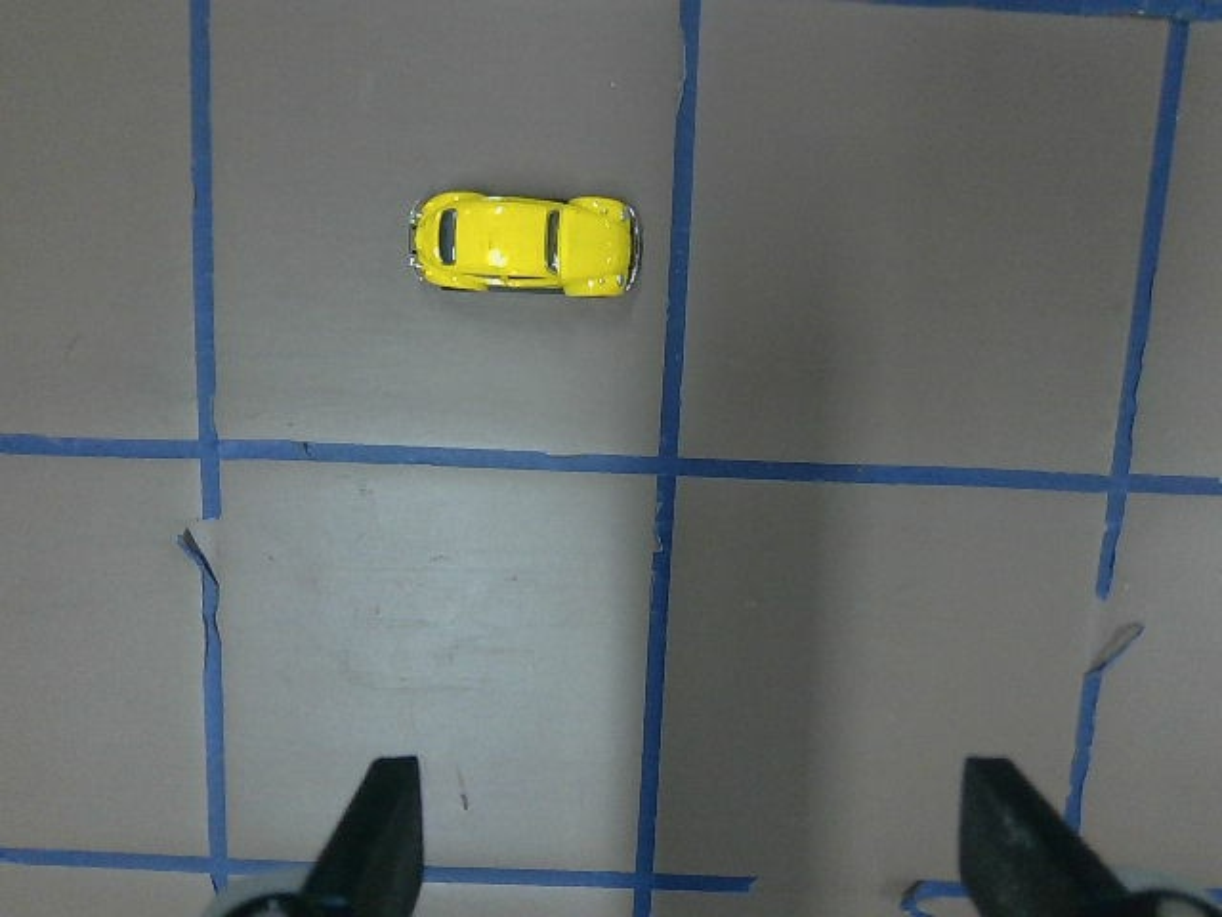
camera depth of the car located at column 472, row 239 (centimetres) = 42.1
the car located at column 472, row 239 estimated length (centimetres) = 11.4
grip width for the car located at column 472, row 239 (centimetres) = 4.3
